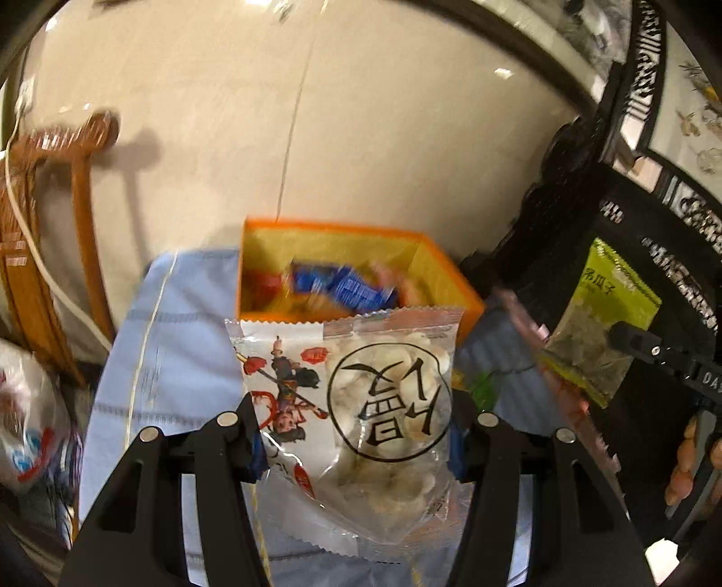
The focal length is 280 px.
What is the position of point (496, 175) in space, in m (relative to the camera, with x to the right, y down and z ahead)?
(0.289, -0.252, 0.483)

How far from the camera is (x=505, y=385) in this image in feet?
1.37

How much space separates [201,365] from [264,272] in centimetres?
19.9

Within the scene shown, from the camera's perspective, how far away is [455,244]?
0.59 metres

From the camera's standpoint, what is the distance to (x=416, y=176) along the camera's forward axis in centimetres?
46.5

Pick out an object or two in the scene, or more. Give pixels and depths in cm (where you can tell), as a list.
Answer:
- clear snack bag (361, 407)
- green packet (605, 316)
- blue tablecloth (181, 325): 35.1 cm

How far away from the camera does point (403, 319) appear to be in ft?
0.31

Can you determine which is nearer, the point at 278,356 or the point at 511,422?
the point at 278,356

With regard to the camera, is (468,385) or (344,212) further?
(344,212)

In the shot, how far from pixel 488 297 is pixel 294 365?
2.015ft

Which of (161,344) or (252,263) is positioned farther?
(252,263)

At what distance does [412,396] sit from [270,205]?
0.45m

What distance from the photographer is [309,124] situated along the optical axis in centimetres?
36.9

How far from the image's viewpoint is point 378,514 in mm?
74

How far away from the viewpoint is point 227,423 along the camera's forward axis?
2.93 inches

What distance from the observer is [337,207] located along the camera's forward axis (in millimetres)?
481

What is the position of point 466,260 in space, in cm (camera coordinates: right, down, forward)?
(22.8, -7.7, 54.2)

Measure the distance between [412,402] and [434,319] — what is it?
0.03 meters
